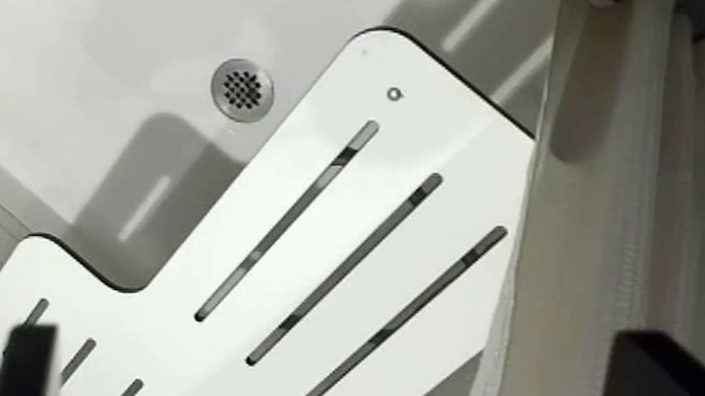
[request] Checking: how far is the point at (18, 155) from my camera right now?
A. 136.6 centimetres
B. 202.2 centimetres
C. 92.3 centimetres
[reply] B
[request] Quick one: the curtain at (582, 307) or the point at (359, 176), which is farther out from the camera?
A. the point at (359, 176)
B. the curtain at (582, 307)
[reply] A
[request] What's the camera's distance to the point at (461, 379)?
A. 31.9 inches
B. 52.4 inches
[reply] B
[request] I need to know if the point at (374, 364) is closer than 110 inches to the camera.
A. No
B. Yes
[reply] B
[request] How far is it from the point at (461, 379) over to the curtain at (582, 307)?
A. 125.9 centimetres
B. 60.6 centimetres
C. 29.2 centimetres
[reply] B
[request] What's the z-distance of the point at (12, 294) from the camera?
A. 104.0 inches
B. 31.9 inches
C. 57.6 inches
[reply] C
